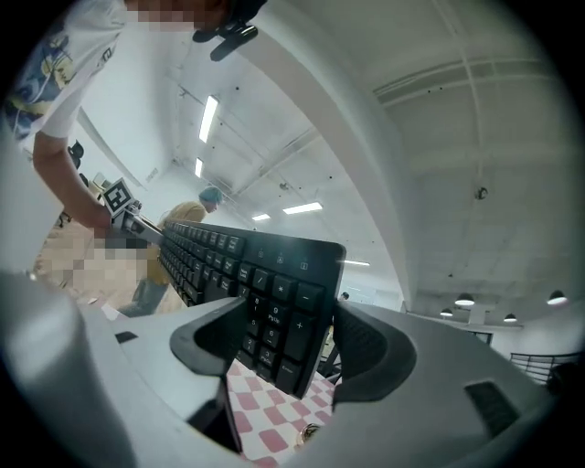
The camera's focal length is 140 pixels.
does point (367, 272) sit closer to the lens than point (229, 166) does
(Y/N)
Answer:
N
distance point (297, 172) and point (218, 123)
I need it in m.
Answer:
Roughly 2.27 meters in a straight line.
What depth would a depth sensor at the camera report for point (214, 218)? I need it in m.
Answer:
Around 5.48 meters.
